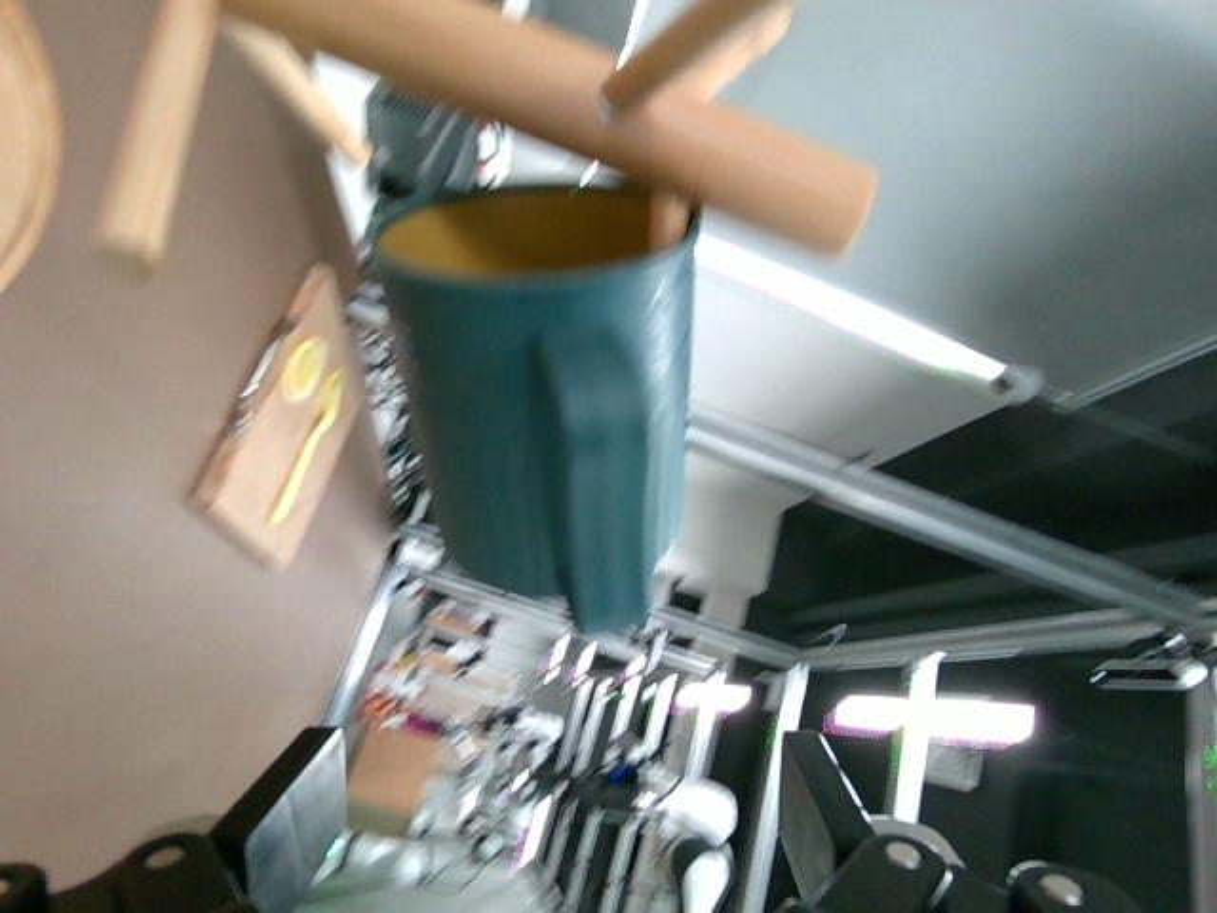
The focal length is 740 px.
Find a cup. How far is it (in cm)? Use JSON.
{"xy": [540, 400], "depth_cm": 17.0}
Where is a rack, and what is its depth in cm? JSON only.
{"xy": [573, 84], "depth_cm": 16.4}
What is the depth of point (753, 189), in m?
0.169
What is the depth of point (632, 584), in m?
0.199
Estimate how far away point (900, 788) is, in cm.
153.5
